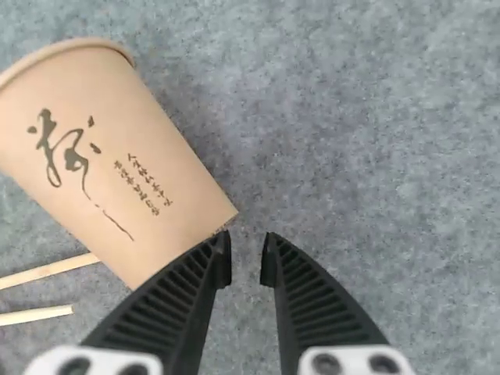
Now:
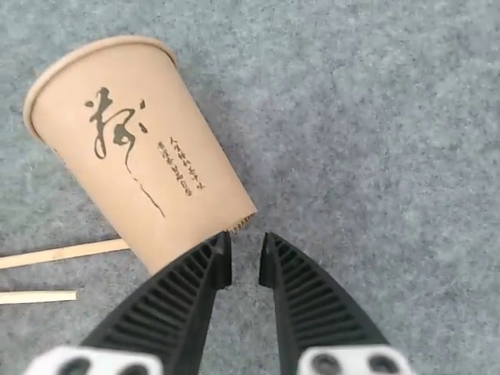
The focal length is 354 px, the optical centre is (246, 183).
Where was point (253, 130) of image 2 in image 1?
[228, 116]
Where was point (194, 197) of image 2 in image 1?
[163, 215]
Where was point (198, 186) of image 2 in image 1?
[166, 202]
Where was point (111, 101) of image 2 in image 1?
[55, 123]
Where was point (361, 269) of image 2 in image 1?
[356, 253]
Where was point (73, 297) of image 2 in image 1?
[70, 311]
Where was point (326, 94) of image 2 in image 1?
[304, 64]
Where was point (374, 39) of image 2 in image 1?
out of view
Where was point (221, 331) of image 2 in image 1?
[219, 330]
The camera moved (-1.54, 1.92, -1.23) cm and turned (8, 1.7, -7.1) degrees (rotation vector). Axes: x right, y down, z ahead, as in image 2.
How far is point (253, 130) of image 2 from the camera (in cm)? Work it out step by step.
Match in image 1: (228, 116)
Lens distortion: small
Corrected for the turn = (228, 116) rotated by (-8, -1.7, 7.1) degrees = (223, 164)
Disparity in y = 164 - 130 = 34 px
Pixels from centre = 164 - 183 = -19 px
Depth = (focal length · move down - pixels from centre · move ahead) / disparity = (354 · 1.92 - (-19) · (-1.23)) / 34 = (679.68 - 23.37) / 34 = 656.31 / 34 = 19.3 cm
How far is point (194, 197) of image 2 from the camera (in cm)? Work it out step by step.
Match in image 1: (163, 215)
Lens distortion: small
Corrected for the turn = (163, 215) rotated by (-8, -1.7, 7.1) degrees = (143, 255)
Disparity in y = 255 - 197 = 58 px
Pixels from centre = 255 - 183 = 72 px
Depth = (focal length · move down - pixels from centre · move ahead) / disparity = (354 · 1.92 - 72 · (-1.23)) / 58 = (679.68 - (-88.56)) / 58 = 768.24 / 58 = 13.2 cm
